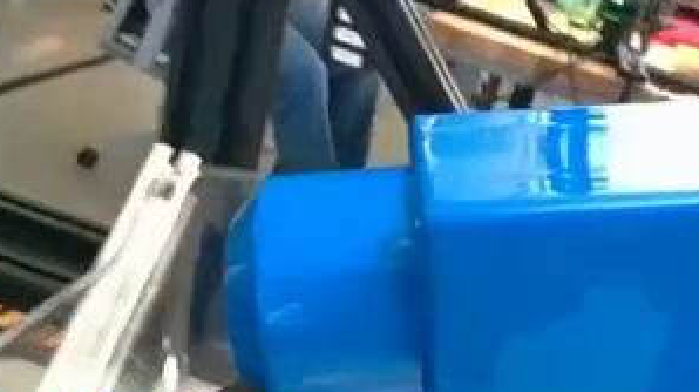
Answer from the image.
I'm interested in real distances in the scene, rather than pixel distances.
Operator: what is distance between the spot at 90,332 and the spot at 491,15
Robot: Looks like 130.4 cm.
Operator: More than 13 cm between the camera and the spot at 482,318? Write 1 for yes and 0 for no.
Robot: 0
Operator: Looking at this photo, what's the depth of the spot at 491,15?
Robot: Maybe 147.5 cm.
Operator: Please identify which of the spot at 90,332 and the spot at 589,174 is nearest the camera.
Robot: Pretty sure it's the spot at 589,174.
Operator: Find out if the spot at 545,353 is farther than 3.3 cm from the camera
Write 1 for yes and 0 for no.
Robot: 1
Operator: What's the distance between the spot at 589,174 and the spot at 545,353?
Robot: Just about 1.8 cm.
Operator: Find the depth of the spot at 48,172.
Robot: It's about 216.9 cm away.
Operator: Is the spot at 498,292 at less than 4 cm from the camera? Write 1 for yes and 0 for no.
Robot: 0
